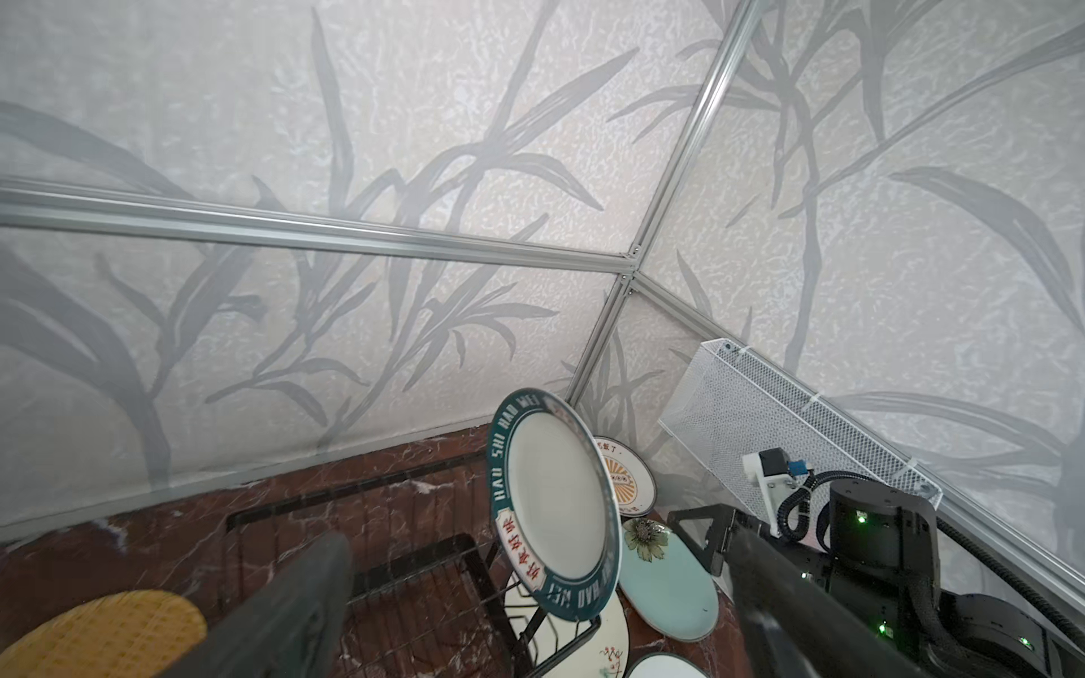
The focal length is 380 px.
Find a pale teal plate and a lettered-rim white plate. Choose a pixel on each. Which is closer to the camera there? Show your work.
Pale teal plate: pixel (668, 587), depth ~ 67.8 cm
Lettered-rim white plate: pixel (630, 476), depth ~ 86.9 cm
Compare the depths: 67.8 < 86.9
Answer: pale teal plate
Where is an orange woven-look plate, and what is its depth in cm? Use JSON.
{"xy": [126, 634], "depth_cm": 40.1}
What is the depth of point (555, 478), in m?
0.378
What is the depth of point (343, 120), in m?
0.442
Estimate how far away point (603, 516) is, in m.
0.319
